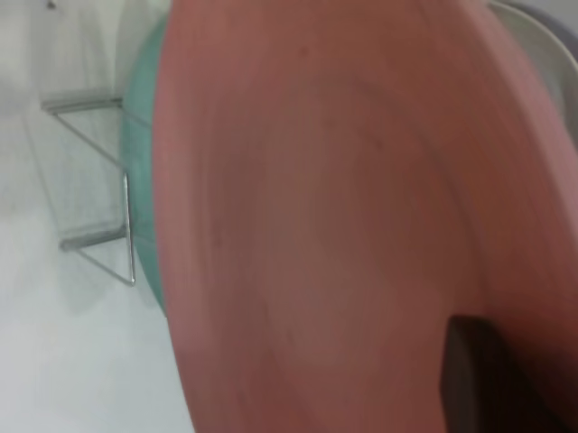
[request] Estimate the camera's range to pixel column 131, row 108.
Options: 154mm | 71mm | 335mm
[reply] 335mm
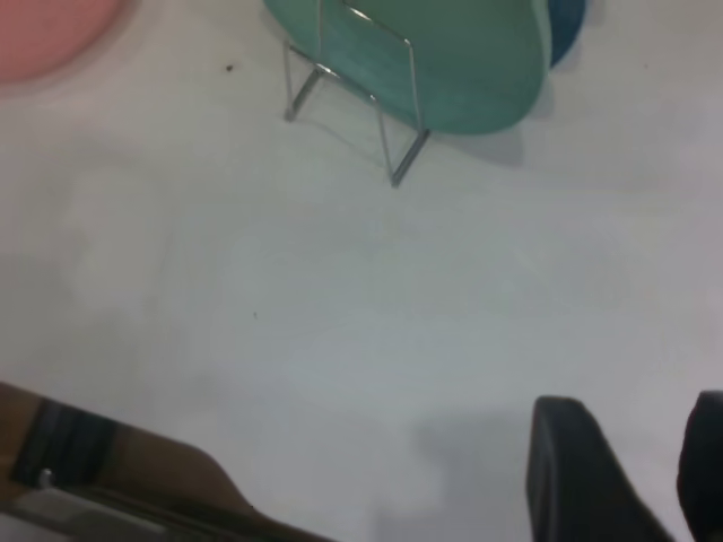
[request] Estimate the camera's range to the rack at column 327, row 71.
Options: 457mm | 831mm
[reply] 457mm
